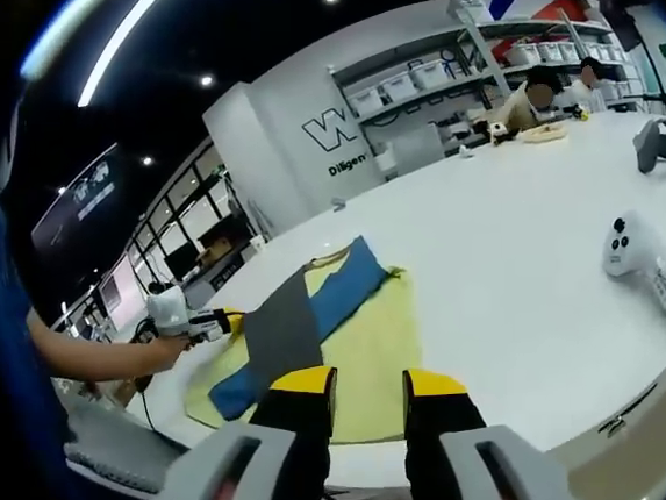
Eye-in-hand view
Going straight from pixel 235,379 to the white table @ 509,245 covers 43cm.
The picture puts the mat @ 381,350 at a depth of 23cm.
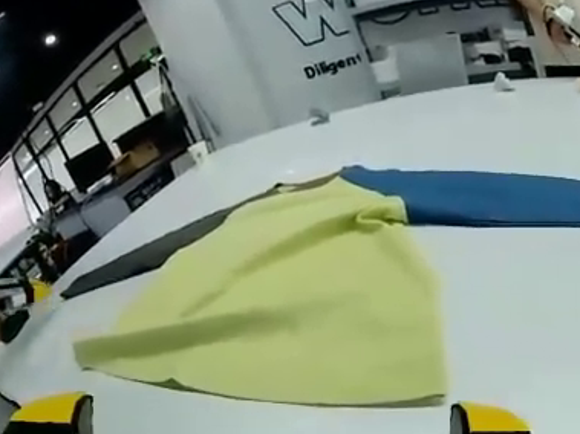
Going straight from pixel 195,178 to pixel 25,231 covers 56cm.
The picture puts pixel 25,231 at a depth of 65cm.
